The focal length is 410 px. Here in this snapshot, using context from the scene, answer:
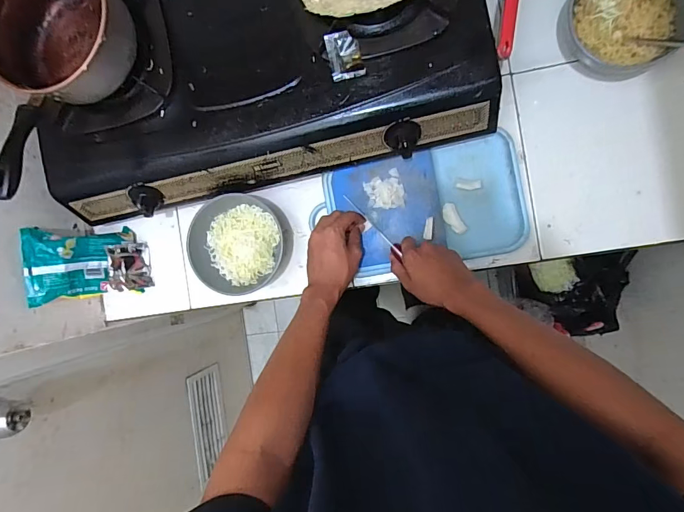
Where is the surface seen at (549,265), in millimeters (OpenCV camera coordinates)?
(524, 25, 1041)

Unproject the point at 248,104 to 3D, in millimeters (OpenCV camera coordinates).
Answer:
(-134, -218, 591)

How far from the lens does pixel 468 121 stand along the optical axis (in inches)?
23.01

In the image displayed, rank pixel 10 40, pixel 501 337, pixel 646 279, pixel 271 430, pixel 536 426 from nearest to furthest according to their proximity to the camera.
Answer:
pixel 536 426
pixel 271 430
pixel 501 337
pixel 10 40
pixel 646 279

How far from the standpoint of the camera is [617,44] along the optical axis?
1.874ft

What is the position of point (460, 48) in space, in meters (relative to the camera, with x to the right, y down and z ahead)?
(0.155, -0.272, 0.539)

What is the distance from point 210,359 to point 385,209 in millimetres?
847

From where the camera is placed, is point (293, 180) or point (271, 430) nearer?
point (271, 430)

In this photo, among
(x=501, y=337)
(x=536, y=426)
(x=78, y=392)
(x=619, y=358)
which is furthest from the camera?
(x=619, y=358)

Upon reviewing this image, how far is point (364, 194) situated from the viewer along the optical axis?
66.4 centimetres

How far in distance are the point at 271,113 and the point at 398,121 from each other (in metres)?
0.181

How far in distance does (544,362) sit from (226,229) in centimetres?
50.1

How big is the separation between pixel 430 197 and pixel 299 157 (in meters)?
0.211

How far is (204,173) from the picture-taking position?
638 millimetres

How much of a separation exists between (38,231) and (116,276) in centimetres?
12.9

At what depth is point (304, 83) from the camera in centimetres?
58.1

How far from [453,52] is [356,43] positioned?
0.127 metres

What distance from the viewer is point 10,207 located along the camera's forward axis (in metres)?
0.611

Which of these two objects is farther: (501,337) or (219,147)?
(219,147)

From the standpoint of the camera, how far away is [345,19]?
0.572m

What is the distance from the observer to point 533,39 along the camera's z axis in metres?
0.654

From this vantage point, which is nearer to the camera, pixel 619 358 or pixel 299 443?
pixel 299 443

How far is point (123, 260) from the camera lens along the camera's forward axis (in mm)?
710
